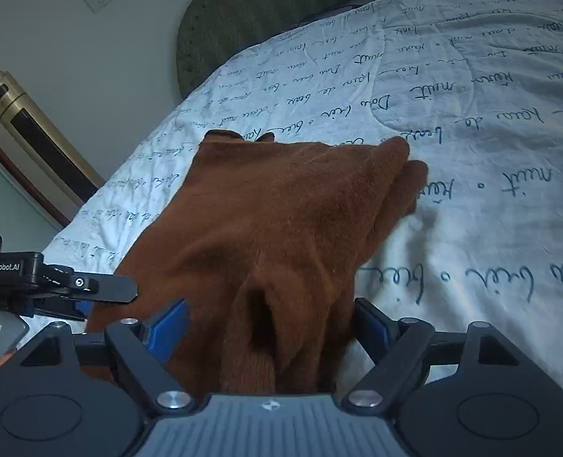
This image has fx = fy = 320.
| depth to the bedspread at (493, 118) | 19.1 centimetres |
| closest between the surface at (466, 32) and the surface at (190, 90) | the surface at (466, 32) |
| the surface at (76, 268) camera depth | 41.6 centimetres |
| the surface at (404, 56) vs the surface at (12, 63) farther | the surface at (12, 63) |
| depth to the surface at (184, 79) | 103.1 centimetres |
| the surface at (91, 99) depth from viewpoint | 99.0 centimetres |
